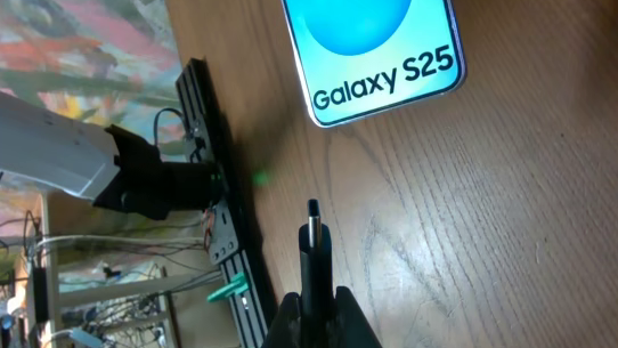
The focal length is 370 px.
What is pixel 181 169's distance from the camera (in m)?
0.446

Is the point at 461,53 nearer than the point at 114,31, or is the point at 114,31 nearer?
the point at 461,53

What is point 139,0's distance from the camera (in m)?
0.853

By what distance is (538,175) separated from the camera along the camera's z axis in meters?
0.245

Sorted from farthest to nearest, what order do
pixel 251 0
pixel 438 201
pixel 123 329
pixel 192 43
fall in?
pixel 123 329
pixel 192 43
pixel 251 0
pixel 438 201

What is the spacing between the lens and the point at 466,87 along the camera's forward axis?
0.923ft

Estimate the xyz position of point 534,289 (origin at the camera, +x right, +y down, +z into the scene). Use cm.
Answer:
(15.0, 7.7, 24.3)

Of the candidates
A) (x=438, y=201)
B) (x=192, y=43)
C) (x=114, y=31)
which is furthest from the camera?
(x=114, y=31)

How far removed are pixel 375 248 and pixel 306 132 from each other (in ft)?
0.482

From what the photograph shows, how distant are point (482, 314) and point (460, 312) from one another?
0.017m

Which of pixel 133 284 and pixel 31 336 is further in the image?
pixel 133 284

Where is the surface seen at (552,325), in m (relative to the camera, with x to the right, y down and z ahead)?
(0.157, 0.098, 0.235)

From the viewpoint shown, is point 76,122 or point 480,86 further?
point 76,122

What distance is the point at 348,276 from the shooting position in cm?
35.7

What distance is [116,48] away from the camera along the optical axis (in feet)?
3.109

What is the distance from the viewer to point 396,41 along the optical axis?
148mm

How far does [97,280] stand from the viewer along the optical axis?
8.111 ft

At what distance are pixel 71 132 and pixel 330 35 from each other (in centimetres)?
28.6

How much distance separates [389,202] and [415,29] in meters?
0.203

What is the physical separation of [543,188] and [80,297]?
5.078 ft

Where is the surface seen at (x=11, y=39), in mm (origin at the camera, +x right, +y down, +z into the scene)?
(-675, -306, 837)

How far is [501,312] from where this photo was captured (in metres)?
0.257

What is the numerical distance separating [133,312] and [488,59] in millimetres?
2849
